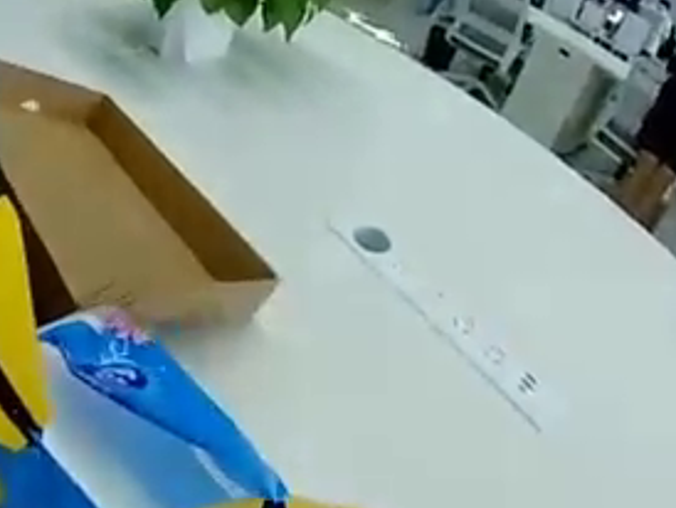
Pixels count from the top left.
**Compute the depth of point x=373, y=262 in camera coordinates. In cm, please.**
50.7 centimetres

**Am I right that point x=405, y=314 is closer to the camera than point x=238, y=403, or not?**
no

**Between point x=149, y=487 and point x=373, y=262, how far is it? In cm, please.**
41.3 centimetres

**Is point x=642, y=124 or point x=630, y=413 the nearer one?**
point x=630, y=413

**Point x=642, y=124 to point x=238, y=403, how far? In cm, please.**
271.7 centimetres

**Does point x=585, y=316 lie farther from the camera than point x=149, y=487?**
yes

